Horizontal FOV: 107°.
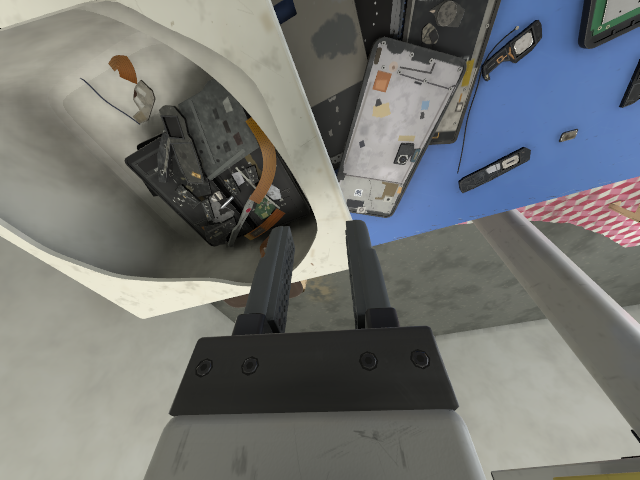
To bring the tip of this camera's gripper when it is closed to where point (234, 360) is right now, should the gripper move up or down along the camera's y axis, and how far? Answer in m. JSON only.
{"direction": "down", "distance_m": 0.036}

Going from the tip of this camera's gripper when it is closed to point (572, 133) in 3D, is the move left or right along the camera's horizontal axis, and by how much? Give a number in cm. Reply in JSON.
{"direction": "right", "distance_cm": 25.1}

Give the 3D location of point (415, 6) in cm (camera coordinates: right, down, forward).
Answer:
(7.0, -17.1, 17.3)

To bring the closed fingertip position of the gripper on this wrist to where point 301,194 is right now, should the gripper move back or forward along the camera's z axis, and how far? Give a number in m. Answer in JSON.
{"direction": "forward", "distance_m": 0.111}

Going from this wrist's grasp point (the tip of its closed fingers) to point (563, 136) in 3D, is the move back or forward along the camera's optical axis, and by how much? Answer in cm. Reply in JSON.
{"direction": "forward", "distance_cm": 10.6}

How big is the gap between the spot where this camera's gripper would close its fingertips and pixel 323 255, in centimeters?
6.5

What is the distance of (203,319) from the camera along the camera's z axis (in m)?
1.699

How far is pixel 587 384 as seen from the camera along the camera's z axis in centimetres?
156.0

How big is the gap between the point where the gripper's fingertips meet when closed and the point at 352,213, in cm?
18.3

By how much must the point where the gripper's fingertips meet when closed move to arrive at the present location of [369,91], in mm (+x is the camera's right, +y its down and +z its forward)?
(43, -124, 72)

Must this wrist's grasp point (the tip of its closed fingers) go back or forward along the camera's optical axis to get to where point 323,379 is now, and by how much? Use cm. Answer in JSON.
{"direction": "back", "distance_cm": 7.1}

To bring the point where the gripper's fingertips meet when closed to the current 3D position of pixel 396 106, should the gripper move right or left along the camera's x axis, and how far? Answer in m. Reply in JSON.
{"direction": "right", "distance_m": 0.069}

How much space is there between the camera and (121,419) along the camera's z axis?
3.608 ft

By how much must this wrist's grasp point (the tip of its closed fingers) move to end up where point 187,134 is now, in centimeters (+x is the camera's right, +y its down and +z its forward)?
(-10.6, -8.2, 6.0)

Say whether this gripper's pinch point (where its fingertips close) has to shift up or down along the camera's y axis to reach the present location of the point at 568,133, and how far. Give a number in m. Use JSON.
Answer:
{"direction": "up", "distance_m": 0.103}

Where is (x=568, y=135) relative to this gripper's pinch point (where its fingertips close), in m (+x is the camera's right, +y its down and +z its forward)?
(0.249, -0.101, 0.105)

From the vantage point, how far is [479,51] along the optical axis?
0.190 m
